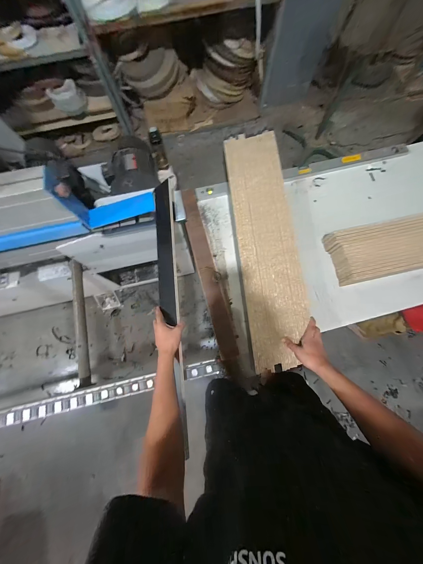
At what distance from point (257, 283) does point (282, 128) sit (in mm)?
2032

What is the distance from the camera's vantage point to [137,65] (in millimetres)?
1529

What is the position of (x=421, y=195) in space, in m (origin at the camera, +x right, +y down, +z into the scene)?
(0.929, -0.384, 0.903)

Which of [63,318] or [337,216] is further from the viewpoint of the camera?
[63,318]

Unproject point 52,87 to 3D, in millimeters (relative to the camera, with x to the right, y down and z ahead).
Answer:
(-1166, -1429, 1500)

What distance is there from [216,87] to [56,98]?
4.318ft

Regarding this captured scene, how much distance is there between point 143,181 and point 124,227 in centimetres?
34.1

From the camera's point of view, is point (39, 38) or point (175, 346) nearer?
point (175, 346)

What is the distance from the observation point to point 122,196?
783 mm

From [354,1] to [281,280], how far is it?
2.529 m

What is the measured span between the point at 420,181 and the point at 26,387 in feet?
8.595

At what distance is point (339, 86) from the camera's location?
1.692 metres

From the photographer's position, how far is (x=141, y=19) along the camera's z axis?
1.261 meters

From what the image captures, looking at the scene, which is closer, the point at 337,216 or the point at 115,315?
the point at 337,216

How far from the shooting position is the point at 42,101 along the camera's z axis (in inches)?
61.51

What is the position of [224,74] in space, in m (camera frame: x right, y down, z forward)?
(0.120, -1.899, 1.872)

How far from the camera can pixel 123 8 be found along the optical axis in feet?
4.050

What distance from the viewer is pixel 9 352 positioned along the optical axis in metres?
1.526

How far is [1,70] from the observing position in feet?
4.498

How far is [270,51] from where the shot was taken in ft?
5.206

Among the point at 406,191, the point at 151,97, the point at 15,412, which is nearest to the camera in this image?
the point at 15,412

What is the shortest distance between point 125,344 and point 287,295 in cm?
131.2

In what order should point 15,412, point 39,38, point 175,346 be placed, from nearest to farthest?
1. point 175,346
2. point 15,412
3. point 39,38
